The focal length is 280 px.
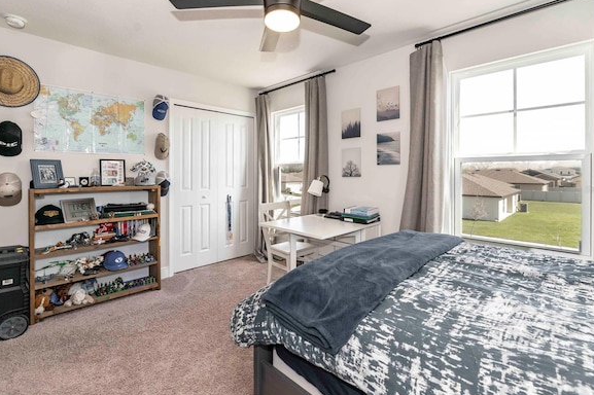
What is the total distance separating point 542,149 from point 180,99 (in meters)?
3.65

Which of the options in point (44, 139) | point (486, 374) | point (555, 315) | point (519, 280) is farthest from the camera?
point (44, 139)

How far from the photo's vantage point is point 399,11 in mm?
2187

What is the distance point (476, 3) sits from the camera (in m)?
2.08

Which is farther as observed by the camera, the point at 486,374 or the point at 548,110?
the point at 548,110

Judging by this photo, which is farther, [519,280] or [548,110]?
[548,110]

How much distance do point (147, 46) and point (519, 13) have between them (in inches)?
127

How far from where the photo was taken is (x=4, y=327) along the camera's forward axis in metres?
2.12

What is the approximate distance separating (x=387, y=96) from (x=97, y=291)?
137 inches

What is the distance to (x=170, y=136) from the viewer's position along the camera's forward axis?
11.1 feet

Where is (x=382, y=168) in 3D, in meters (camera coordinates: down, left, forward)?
(-0.31, -0.89, 2.98)

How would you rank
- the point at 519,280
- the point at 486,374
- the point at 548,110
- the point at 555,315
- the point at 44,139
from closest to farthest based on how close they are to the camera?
the point at 486,374 < the point at 555,315 < the point at 519,280 < the point at 548,110 < the point at 44,139

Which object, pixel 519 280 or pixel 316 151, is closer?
pixel 519 280

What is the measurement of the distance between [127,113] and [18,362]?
91.6 inches

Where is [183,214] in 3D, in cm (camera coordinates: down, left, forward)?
(21, 144, 359)

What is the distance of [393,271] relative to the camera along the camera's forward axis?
4.23 ft

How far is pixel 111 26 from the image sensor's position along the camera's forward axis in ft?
7.67

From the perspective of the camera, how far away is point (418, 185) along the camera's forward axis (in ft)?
8.60

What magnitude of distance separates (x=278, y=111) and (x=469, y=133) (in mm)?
2463

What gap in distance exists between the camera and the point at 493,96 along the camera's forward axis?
7.80 feet

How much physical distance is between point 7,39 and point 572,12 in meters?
4.43

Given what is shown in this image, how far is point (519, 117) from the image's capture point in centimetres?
226

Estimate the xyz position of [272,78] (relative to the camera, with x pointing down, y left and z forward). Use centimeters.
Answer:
(-157, 33, 368)
